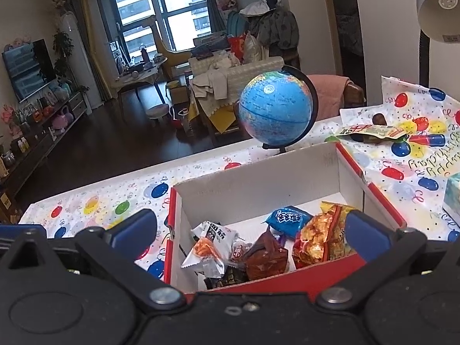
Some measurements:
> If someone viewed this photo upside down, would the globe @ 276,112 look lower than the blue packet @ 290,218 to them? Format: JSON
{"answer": "yes"}
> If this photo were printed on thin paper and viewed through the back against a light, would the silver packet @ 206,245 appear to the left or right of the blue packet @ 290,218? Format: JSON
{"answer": "right"}
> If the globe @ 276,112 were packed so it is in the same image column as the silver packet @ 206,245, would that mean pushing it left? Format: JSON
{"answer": "yes"}
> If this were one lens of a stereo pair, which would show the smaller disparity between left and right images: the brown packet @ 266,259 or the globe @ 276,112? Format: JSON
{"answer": "the globe"}
